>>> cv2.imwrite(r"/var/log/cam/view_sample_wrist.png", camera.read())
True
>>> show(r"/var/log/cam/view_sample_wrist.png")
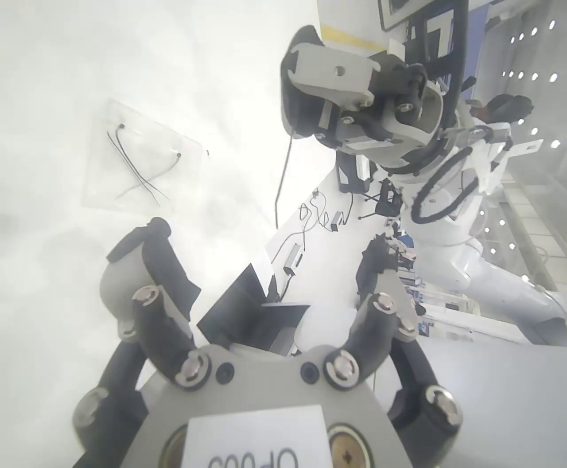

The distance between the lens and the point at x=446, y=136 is 16.5 cm.
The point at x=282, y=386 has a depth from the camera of 5.7 cm.
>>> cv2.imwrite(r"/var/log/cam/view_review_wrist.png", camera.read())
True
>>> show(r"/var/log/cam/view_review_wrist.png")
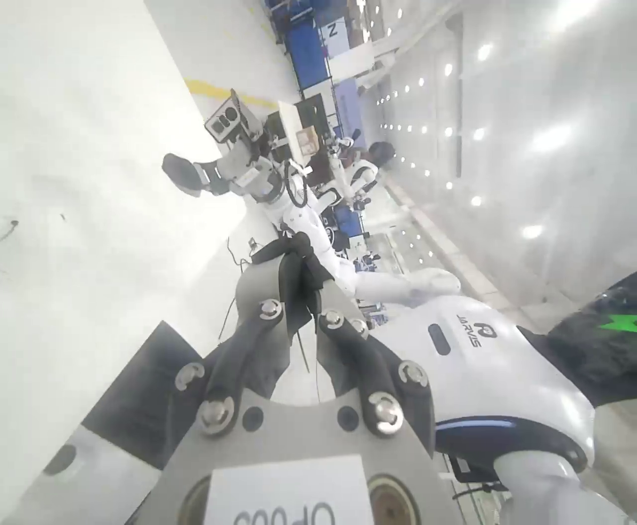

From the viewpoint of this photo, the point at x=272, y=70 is 428.2 cm away.
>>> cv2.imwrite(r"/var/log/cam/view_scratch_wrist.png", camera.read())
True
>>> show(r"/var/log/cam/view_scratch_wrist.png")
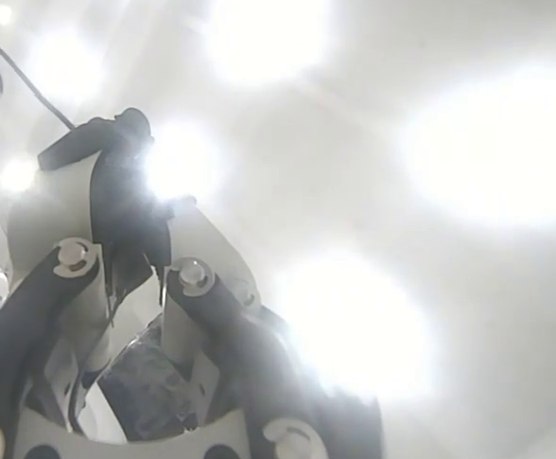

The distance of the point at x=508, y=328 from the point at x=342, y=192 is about 168.8 cm.
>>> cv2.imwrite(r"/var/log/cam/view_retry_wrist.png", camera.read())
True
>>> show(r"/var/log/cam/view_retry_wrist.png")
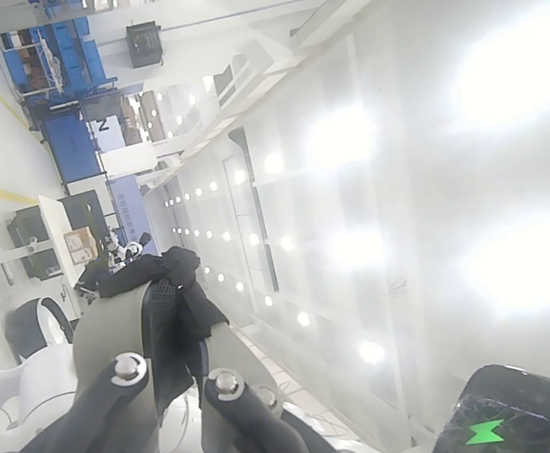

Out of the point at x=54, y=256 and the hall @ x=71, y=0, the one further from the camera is the hall @ x=71, y=0.
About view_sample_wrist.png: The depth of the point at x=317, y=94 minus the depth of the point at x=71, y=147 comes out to -6.5 cm.
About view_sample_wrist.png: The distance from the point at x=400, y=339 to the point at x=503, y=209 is 668.1 cm.
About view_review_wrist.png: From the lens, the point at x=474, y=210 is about 543.7 cm away.
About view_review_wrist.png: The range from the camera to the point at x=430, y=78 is 564.7 cm.
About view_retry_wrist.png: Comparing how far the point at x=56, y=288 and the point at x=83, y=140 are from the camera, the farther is the point at x=83, y=140.
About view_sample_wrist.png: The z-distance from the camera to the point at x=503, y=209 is 437.7 cm.
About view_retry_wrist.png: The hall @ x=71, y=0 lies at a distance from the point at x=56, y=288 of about 423.2 cm.
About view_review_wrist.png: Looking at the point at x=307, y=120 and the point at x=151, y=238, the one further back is the point at x=307, y=120.
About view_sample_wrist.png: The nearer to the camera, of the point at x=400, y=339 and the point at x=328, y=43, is the point at x=400, y=339.
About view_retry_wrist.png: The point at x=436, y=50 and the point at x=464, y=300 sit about 266.2 cm from each other.
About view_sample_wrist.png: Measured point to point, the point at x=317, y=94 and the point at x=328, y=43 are 270.2 cm apart.
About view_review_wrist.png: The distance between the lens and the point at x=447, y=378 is 37.8 cm.
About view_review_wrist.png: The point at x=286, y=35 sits 515.6 cm from the camera.
